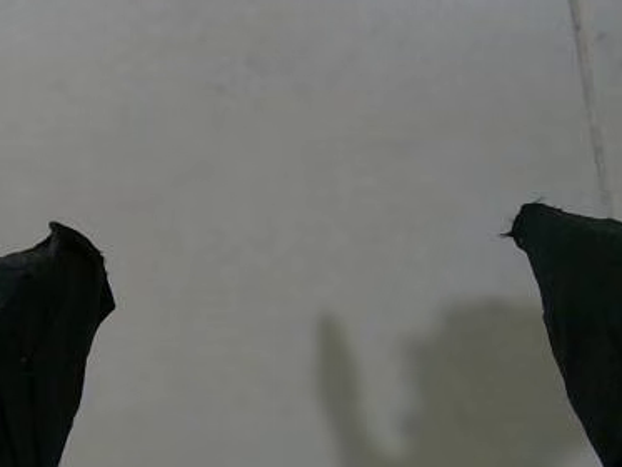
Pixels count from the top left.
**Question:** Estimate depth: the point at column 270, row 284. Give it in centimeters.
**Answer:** approx. 33.0 centimeters

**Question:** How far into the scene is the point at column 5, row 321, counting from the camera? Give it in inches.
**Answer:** approx. 2.8 inches

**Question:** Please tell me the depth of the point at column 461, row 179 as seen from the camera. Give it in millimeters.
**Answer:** approx. 300 millimeters

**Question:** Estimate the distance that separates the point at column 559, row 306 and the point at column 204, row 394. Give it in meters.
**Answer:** approx. 0.280 meters

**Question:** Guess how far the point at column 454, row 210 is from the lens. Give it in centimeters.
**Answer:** approx. 30.4 centimeters

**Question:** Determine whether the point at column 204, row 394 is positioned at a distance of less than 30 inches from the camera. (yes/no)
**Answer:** yes

